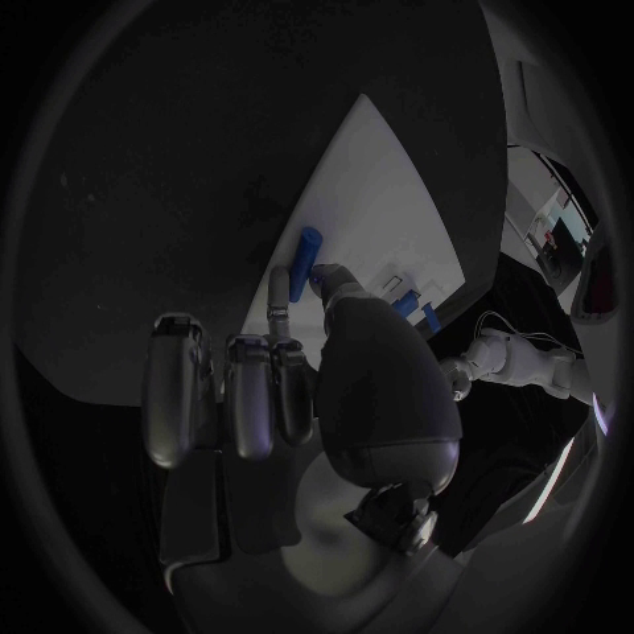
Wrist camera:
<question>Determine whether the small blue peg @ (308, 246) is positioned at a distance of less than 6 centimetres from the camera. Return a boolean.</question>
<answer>false</answer>
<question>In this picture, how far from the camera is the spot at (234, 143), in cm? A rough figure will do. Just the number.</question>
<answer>6</answer>
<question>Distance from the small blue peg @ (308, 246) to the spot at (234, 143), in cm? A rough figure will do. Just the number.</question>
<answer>6</answer>
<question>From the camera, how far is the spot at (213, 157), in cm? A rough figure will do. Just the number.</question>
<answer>7</answer>
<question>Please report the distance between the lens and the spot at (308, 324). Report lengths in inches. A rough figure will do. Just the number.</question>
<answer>8</answer>
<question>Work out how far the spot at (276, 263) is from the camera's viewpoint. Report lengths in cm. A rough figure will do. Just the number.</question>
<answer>13</answer>
